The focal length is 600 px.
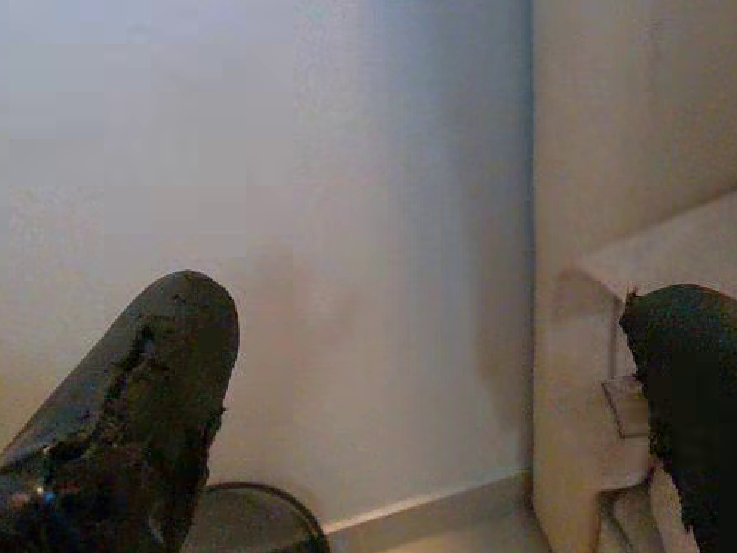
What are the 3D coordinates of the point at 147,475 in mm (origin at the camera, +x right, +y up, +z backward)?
(-24, -22, -67)

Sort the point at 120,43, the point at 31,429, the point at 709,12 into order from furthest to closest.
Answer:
the point at 120,43
the point at 709,12
the point at 31,429

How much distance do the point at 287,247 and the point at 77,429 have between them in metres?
0.46

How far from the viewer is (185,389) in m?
0.08

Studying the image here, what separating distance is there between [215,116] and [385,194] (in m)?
0.15

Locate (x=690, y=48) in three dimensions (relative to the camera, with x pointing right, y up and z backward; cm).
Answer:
(16.5, 11.7, -29.7)

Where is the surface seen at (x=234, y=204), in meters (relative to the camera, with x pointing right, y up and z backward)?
(-0.109, 0.058, -0.489)

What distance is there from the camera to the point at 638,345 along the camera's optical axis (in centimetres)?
9.8

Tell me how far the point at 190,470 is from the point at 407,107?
42.2 cm

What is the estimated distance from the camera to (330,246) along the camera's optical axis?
0.53 meters

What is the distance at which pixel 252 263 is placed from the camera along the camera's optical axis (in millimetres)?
527

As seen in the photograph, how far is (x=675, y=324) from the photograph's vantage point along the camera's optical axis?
8.8 cm

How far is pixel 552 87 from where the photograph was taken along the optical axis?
0.43 m

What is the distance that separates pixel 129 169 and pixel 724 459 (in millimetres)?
454

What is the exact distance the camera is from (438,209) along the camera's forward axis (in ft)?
1.73

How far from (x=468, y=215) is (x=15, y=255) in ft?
1.23

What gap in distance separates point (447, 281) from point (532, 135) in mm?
161

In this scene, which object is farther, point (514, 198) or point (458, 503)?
point (458, 503)

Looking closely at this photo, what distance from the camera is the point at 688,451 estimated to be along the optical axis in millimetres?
82

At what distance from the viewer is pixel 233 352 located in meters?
0.10

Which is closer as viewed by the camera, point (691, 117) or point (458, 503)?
point (691, 117)

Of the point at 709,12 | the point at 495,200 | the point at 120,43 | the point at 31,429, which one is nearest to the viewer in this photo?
the point at 31,429
